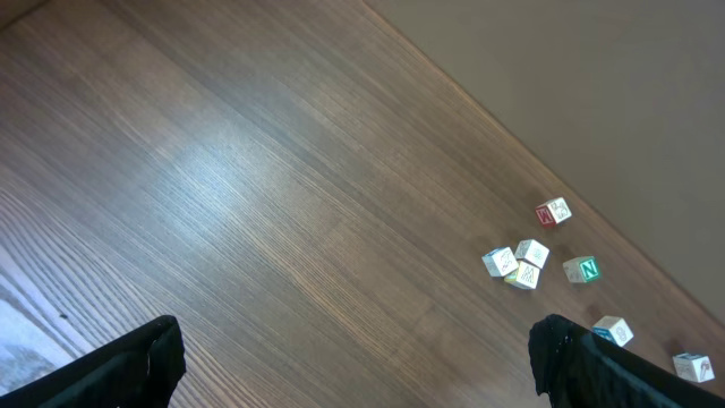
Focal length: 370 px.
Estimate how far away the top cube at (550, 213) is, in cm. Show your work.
Real size ≈ 4.2 cm
Edge pixels: (539, 219), (566, 206)
Size in pixels = √((566 − 539)² + (219 − 206)²) = 30 px
Distance from the camera = focal length × real size ÷ size in pixels = 370 × 4.2 ÷ 30 = 51.8 cm
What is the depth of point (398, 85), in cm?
55.3
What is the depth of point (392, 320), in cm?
47.3
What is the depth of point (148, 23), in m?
0.495
